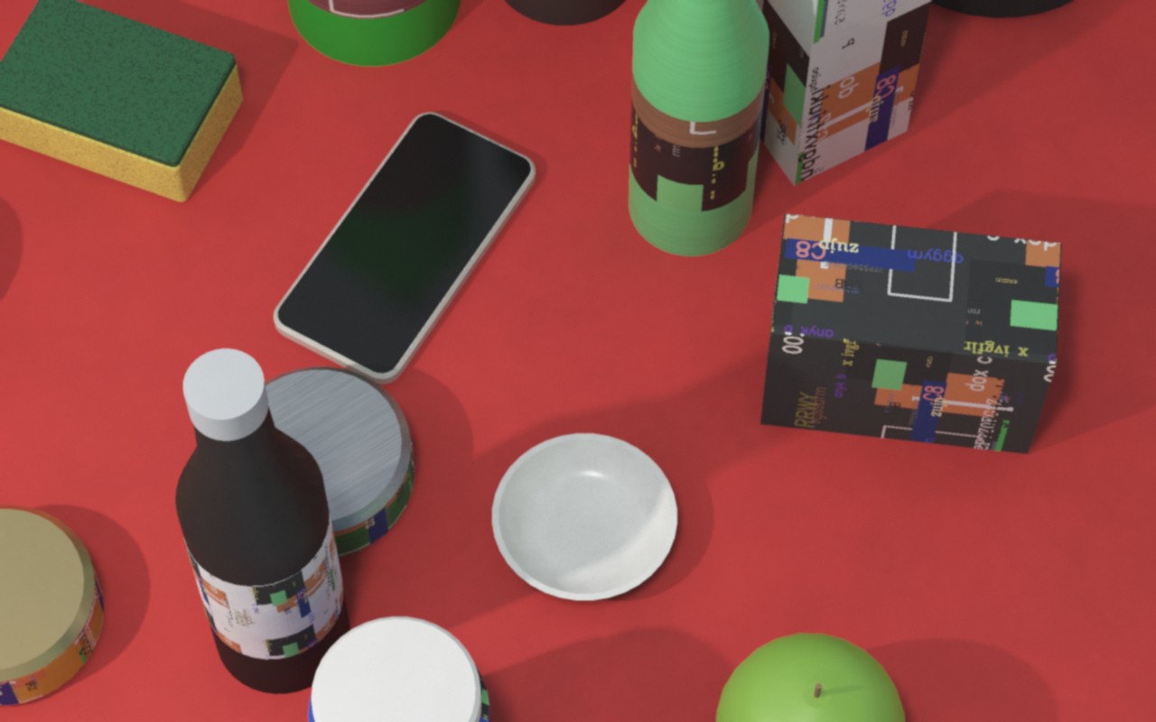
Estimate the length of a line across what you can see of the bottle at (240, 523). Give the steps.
Real size ≈ 5.8 cm
Edge pixels: (183, 535), (328, 507)
Size in the image = √((328 − 183)² + (535 − 507)²) = 148 px
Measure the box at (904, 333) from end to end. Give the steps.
Real size ≈ 12.4 cm
Edge pixels: (771, 319), (1056, 349)
Size in the image = √((1056 − 771)² + (349 − 319)²) = 287 px
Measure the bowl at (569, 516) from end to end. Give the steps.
Real size ≈ 8.3 cm
Edge pixels: (492, 516), (676, 516)
Size in the image = 676 − 492 = 184 px
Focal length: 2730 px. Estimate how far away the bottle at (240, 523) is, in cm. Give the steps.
Distance from the camera = focal length × real size ÷ size in the image = 2730 × 5.8 ÷ 148 = 107.0 cm
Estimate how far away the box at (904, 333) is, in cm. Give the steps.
Distance from the camera = focal length × real size ÷ size in the image = 2730 × 12.4 ÷ 287 = 118.0 cm
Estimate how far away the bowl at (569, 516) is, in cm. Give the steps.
Distance from the camera = focal length × real size ÷ size in the image = 2730 × 8.3 ÷ 184 = 123.1 cm
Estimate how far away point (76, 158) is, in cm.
132.6
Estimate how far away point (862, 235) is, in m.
1.213
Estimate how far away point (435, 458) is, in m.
1.257
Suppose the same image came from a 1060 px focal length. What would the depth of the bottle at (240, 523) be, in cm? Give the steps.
Distance from the camera = focal length × real size ÷ size in the image = 1060 × 5.8 ÷ 148 = 41.5 cm
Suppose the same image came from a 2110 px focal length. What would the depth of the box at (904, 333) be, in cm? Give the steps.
Distance from the camera = focal length × real size ÷ size in the image = 2110 × 12.4 ÷ 287 = 91.2 cm
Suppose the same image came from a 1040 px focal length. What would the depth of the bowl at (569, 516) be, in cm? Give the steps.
Distance from the camera = focal length × real size ÷ size in the image = 1040 × 8.3 ÷ 184 = 46.9 cm
